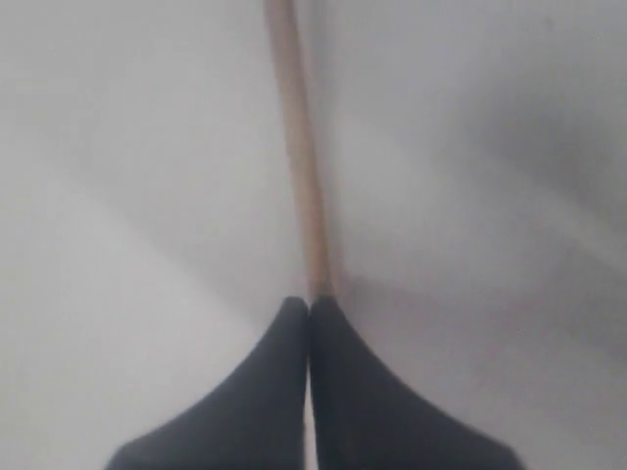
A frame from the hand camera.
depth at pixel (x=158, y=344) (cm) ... 20
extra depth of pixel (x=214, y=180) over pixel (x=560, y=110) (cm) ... 6
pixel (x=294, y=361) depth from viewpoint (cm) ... 8
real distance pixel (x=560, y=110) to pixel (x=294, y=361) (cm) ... 8
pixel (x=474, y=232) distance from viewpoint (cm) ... 13
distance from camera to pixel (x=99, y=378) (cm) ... 22
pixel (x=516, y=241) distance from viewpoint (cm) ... 12
